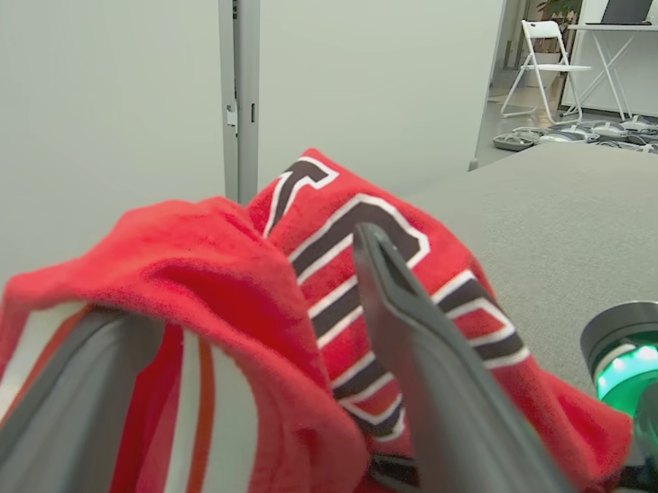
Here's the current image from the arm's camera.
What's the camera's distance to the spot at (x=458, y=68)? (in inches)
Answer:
50
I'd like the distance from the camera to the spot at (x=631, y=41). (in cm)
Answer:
321
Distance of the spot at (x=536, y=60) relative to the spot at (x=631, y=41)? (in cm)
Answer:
59
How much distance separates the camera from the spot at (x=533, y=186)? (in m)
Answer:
0.86
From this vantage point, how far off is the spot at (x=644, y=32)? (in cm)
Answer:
318
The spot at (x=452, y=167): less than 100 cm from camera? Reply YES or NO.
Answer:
NO
